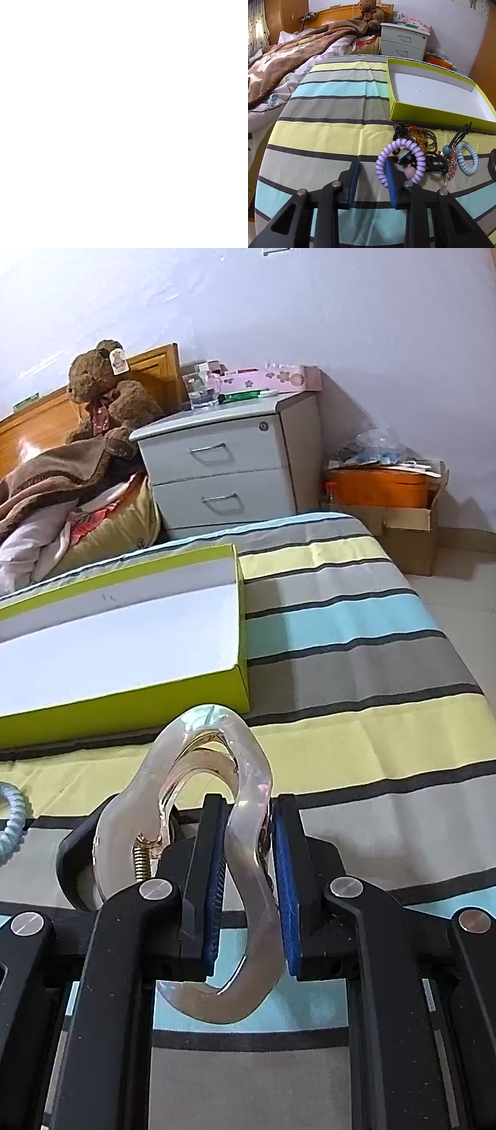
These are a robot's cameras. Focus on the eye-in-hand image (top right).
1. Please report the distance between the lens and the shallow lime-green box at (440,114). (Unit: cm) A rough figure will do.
14 centimetres.
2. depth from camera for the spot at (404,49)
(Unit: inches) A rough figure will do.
32 inches.
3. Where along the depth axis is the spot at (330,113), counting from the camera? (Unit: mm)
166 millimetres.
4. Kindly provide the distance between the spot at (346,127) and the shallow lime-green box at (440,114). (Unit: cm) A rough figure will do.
13 centimetres.
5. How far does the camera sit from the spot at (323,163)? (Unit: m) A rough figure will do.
0.12 metres.
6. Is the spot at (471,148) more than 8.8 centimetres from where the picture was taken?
Yes.
